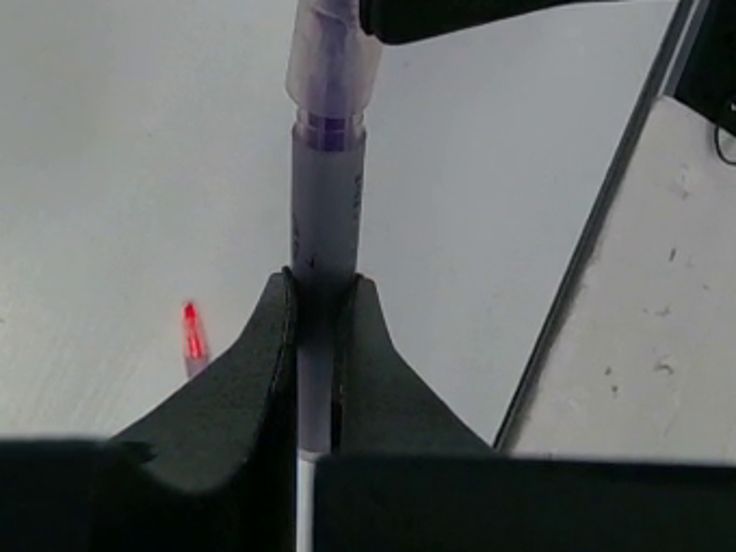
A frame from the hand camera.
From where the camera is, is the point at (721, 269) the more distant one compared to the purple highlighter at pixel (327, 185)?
yes
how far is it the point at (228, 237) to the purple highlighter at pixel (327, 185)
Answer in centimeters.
~30.8 cm
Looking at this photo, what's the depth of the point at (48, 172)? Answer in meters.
Around 0.401 m.
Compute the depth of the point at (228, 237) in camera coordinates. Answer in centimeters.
I'd estimate 42.8 cm.
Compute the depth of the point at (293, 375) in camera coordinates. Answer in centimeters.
I'd estimate 9.9 cm.
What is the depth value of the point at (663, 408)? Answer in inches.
I'd estimate 20.0 in.
